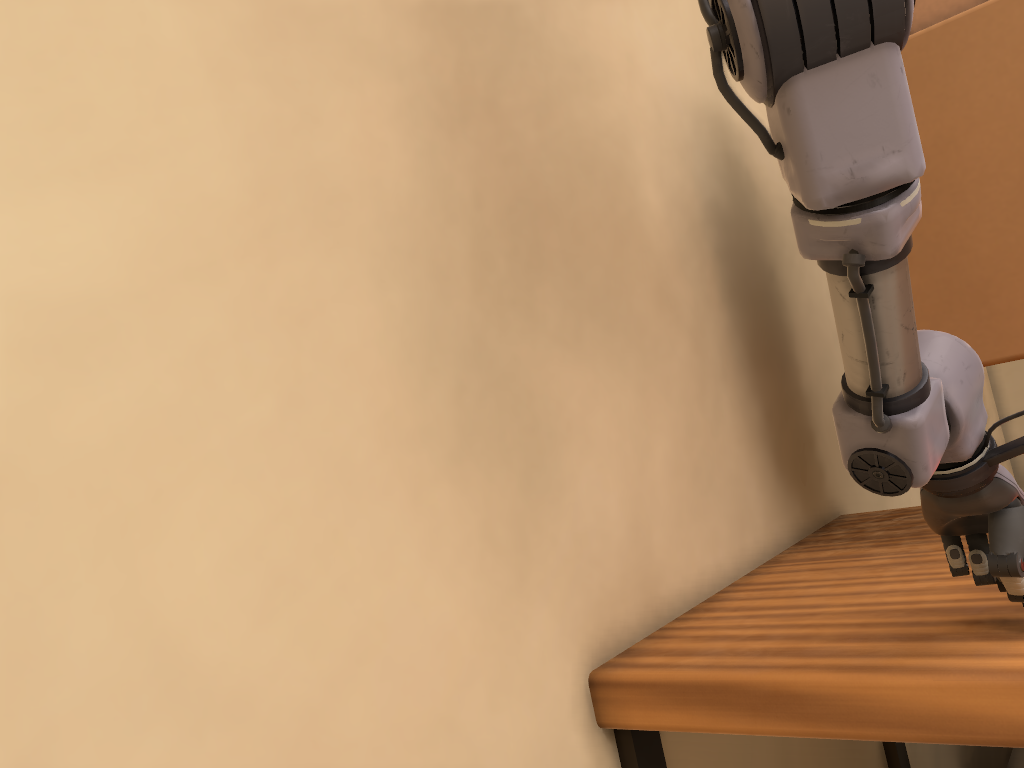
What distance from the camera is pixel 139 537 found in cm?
49.8

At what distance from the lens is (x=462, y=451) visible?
2.418 ft

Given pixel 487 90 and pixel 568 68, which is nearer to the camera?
pixel 487 90

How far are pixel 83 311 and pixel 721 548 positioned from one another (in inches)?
32.74

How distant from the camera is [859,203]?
46.6cm

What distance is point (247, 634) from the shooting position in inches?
21.22

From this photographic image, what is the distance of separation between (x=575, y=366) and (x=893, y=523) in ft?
2.225

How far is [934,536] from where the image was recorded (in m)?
1.116

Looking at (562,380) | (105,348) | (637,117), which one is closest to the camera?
(105,348)

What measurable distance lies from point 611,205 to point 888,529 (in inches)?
25.49

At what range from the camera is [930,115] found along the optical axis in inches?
40.01

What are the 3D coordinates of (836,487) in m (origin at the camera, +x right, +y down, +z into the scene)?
(0.580, 0.185, 1.484)

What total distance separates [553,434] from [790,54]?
0.480 meters

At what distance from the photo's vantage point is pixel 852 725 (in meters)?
0.655

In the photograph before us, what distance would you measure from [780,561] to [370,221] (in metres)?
0.779

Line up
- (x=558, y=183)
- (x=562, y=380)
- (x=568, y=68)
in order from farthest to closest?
1. (x=568, y=68)
2. (x=558, y=183)
3. (x=562, y=380)

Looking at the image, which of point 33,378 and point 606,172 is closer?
point 33,378

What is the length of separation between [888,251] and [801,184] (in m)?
0.064

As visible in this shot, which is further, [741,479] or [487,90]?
[741,479]

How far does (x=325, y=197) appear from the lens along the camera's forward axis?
0.675 m

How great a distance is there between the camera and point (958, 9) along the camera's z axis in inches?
39.89

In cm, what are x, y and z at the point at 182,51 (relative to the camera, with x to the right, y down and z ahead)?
(-23.7, -23.9, 59.7)

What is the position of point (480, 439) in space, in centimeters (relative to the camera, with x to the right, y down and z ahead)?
(-2.9, 5.1, 75.9)
